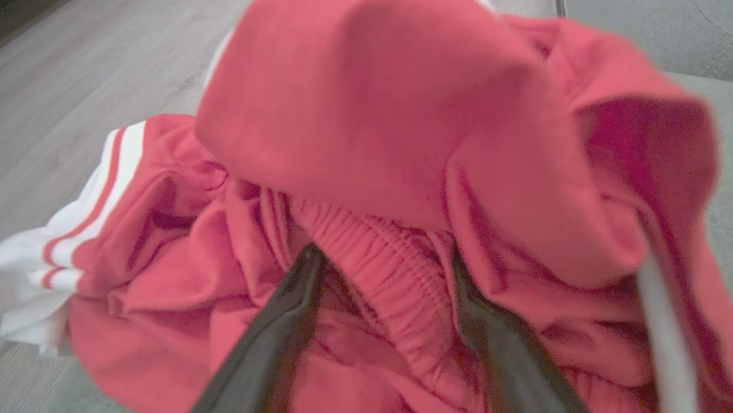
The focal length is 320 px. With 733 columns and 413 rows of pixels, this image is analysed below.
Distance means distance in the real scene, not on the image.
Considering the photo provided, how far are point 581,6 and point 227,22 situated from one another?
3.326 ft

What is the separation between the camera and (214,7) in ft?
3.85

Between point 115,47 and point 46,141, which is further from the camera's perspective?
point 115,47

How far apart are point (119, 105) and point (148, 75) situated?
13.0 centimetres

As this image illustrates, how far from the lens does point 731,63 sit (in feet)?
0.95

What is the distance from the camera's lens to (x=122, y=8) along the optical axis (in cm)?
123.4

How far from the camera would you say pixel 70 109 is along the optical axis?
893mm

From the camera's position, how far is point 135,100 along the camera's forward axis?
2.914 ft

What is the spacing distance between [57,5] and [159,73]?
0.84 metres

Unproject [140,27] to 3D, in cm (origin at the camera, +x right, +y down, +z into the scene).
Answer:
(-75.5, -60.0, 113.2)

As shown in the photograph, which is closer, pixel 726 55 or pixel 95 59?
pixel 726 55

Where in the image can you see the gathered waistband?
[387, 286]

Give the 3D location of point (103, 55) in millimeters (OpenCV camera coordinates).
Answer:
(-815, -469, 1044)

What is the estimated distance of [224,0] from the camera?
1.20 m

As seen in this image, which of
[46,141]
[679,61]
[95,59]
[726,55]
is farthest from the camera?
[95,59]

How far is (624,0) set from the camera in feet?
1.45

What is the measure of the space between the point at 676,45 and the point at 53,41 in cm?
166.3

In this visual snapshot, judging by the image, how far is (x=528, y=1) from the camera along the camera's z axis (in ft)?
3.43
